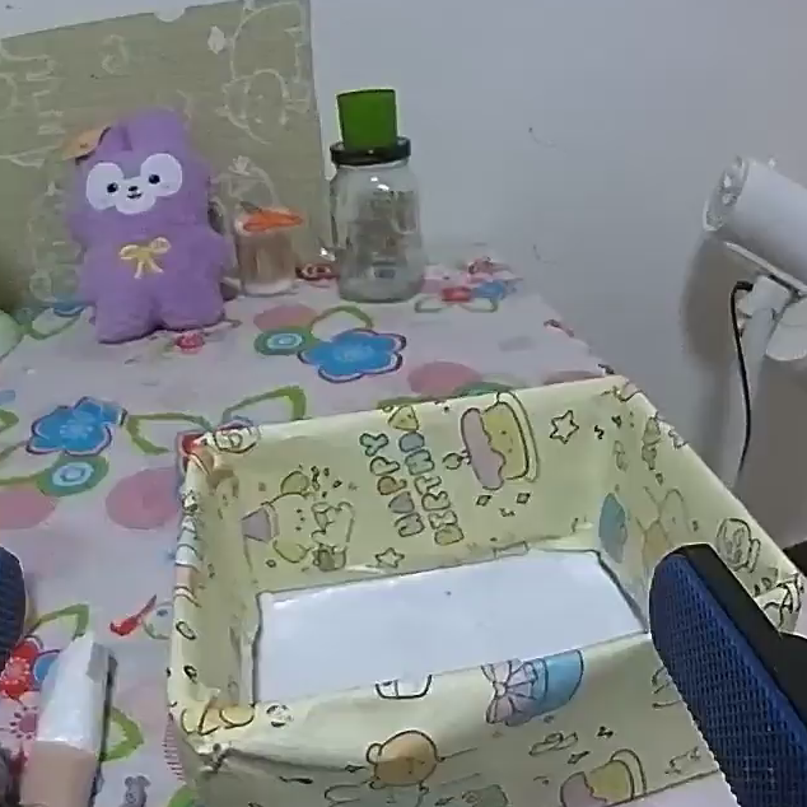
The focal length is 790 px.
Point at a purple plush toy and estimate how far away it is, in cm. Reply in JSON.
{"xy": [152, 265], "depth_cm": 67.3}
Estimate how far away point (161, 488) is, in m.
0.468
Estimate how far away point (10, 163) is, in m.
0.751
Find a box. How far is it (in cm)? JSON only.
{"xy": [400, 764], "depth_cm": 19.1}
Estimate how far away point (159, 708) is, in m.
0.308
